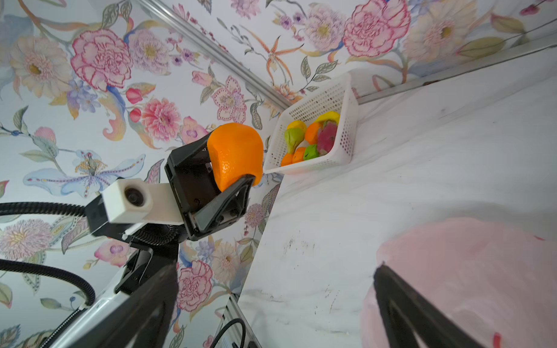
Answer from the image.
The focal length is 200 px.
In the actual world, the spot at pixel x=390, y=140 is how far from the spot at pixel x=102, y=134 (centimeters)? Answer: 79.6 cm
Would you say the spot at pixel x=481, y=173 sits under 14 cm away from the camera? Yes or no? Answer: no
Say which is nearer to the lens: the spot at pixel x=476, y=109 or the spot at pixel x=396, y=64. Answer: the spot at pixel x=476, y=109
